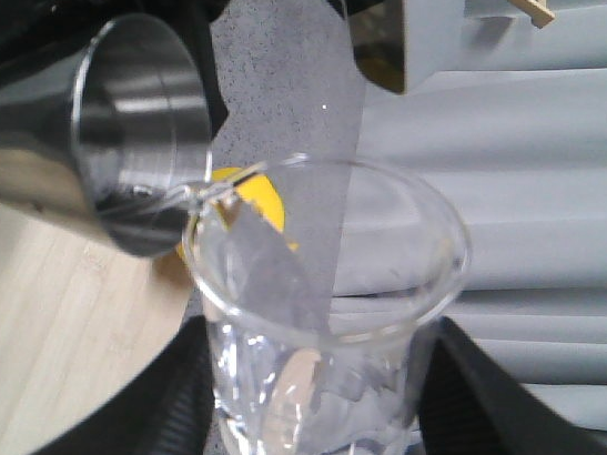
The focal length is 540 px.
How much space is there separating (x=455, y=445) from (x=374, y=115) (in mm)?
763

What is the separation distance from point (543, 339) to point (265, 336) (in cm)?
56.7

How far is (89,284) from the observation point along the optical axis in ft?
0.952

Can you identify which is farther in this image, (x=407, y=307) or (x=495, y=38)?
(x=495, y=38)

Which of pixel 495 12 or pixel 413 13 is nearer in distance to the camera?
pixel 413 13

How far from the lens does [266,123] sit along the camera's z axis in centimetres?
52.7

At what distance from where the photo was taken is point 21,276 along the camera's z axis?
9.96 inches

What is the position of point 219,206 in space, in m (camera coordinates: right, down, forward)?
(-0.014, -0.004, 0.094)

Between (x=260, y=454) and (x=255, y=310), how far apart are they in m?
0.026

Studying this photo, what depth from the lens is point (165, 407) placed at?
8.3cm

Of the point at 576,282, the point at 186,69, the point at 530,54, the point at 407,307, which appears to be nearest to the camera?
the point at 407,307

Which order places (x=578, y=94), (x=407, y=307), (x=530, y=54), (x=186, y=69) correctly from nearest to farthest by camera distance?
1. (x=407, y=307)
2. (x=186, y=69)
3. (x=578, y=94)
4. (x=530, y=54)

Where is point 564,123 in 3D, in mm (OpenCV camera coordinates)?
(341, -136, 698)

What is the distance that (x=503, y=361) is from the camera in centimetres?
57.8

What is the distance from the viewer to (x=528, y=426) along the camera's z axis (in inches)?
2.95

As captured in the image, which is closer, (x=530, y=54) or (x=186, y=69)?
(x=186, y=69)

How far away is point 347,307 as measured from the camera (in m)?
0.125

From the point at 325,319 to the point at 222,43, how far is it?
1.238 ft

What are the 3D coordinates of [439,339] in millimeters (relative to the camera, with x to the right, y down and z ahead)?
(26, 21, 103)

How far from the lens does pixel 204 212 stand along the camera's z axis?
91mm

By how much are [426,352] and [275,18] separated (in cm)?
50.6

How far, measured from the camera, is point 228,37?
462 mm

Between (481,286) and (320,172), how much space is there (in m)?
0.588
